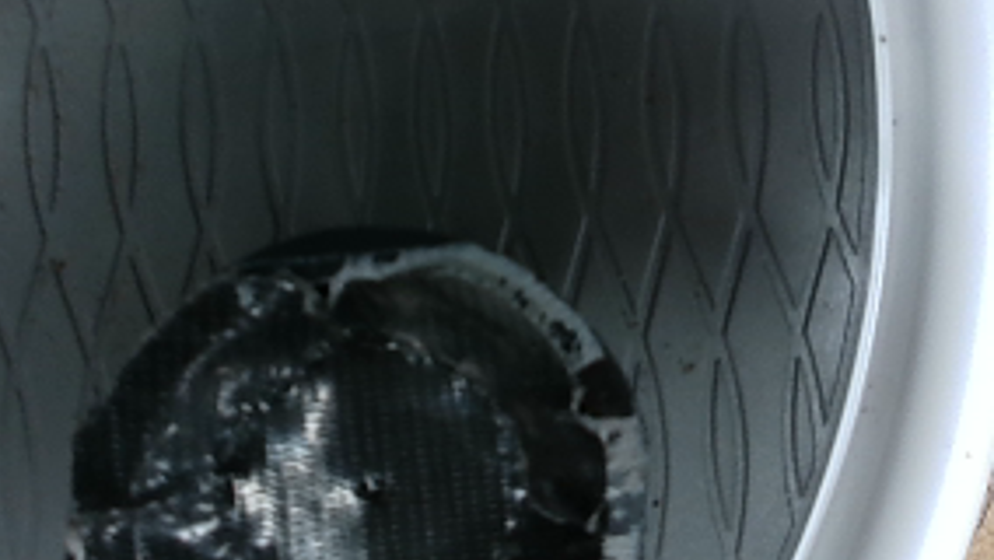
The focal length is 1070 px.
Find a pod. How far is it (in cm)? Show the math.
Position in the image: (348, 432)
Edge pixels: (106, 399), (631, 399)
Span in the image = 631 - 106 = 525 px
Real span ~ 4.8 cm
Distance = focal length * real span / span in the image = 1070 * 4.8 / 525 = 9.8 cm
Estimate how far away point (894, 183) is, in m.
0.134
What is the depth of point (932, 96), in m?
0.131
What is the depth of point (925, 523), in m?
0.126
